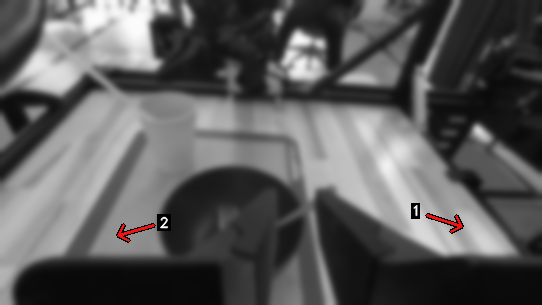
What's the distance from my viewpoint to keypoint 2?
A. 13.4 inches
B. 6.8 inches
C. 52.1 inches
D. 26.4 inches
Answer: A
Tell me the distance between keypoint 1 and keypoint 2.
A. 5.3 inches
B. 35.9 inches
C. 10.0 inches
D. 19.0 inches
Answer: D
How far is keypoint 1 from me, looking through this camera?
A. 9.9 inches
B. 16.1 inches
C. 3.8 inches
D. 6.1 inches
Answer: B
